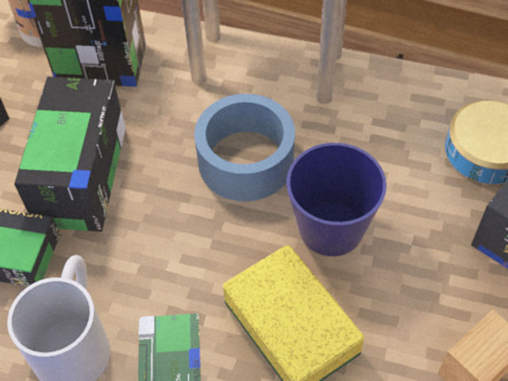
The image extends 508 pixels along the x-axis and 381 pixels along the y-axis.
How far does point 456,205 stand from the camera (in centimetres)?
78.7

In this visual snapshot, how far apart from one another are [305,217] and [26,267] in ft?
0.832

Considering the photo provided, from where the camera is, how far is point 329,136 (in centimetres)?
83.7

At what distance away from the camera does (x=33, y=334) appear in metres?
0.699

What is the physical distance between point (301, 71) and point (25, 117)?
302 millimetres

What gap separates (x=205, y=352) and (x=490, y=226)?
27.6cm

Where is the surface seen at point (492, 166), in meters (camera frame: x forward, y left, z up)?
(0.772, -0.228, 0.023)

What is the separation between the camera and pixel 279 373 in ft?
2.250

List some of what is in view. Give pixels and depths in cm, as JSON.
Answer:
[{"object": "mug", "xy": [58, 325], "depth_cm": 72.1}]

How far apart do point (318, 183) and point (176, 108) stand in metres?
0.192

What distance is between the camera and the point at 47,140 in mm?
746

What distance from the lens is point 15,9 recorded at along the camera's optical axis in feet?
2.874

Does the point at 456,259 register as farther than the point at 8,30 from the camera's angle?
No

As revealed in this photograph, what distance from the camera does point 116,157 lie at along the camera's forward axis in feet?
2.675

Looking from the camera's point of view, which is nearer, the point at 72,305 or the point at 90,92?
the point at 72,305

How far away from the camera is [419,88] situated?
87.0 centimetres

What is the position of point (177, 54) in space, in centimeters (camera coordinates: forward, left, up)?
(90.6, 8.6, 15.3)

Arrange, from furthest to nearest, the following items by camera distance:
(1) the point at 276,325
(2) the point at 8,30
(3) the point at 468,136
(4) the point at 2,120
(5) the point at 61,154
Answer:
(2) the point at 8,30 > (4) the point at 2,120 > (3) the point at 468,136 > (5) the point at 61,154 > (1) the point at 276,325
